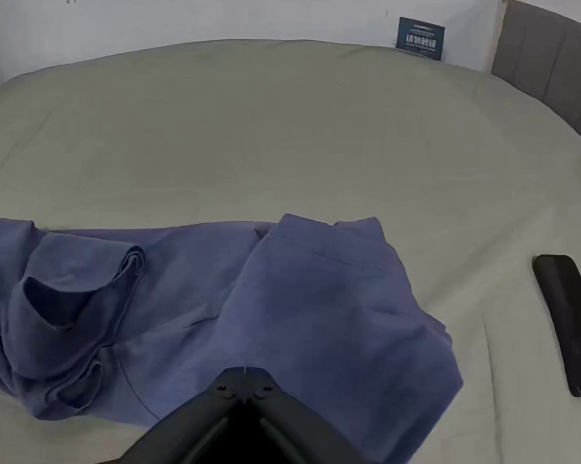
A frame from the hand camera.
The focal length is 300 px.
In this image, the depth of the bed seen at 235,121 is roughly thirty-eight centimetres.
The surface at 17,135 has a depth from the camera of thirty-eight centimetres.
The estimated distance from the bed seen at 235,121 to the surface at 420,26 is eighty-eight centimetres.
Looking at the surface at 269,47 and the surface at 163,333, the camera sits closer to the surface at 163,333.
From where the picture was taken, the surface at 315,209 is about twenty-seven centimetres away.
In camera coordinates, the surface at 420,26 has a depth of eighty centimetres.
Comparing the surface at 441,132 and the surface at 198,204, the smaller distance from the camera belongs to the surface at 198,204.
